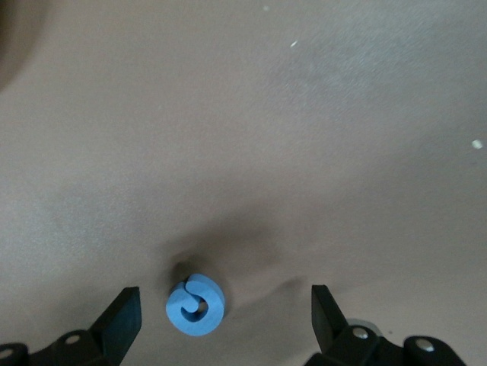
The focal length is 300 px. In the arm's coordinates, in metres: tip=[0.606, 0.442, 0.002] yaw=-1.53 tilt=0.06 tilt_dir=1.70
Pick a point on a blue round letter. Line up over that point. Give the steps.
Blue round letter: at (195, 306)
Spot straight below the gripper: (225, 291)
Offset right in the image ≈ -0.016 m
Offset up in the image ≈ -0.005 m
Image right, in the arm's axes = (cos(yaw), sin(yaw)) = (cos(-1.53), sin(-1.53)) = (0.041, -0.999)
Image up, in the arm's axes = (-sin(yaw), cos(yaw)) = (0.999, 0.041)
Move = offset right × image right + offset up × image up = -0.016 × (0.041, -0.999) + (-0.005) × (0.999, 0.041) = (-0.006, 0.016) m
Target = tip + move = (0.606, 0.442) + (-0.006, 0.016) = (0.600, 0.458) m
Length of the move = √((-0.006)² + 0.016²) = 0.017 m
Lined up to begin with (within 0.02 m)? 0.017 < 0.02, so yes
